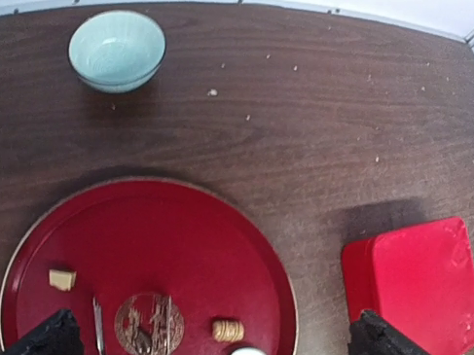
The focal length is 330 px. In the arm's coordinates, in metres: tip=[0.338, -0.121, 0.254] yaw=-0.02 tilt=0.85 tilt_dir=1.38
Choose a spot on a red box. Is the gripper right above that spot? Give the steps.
Red box: at (411, 274)
Going straight down, the gripper lands at: (168, 308)
Offset right in the image ~ 0.262 m
Offset up in the image ~ 0.022 m
Image right, in the arm's axes = (cos(yaw), sin(yaw)) = (cos(-0.02), sin(-0.02)) = (1.000, -0.020)
Image up, in the arm's axes = (-sin(yaw), cos(yaw)) = (0.020, 1.000)
Move = offset right * image right + offset up * image up = 0.262 * (1.000, -0.020) + 0.022 * (0.020, 1.000) = (0.262, 0.017) m
New position = tip + move = (0.338, -0.121) + (0.262, 0.017) = (0.600, -0.104) m
Length of the move = sqrt(0.262**2 + 0.017**2) = 0.263 m
Lined up (within 0.02 m)? 0.263 >= 0.02, so no
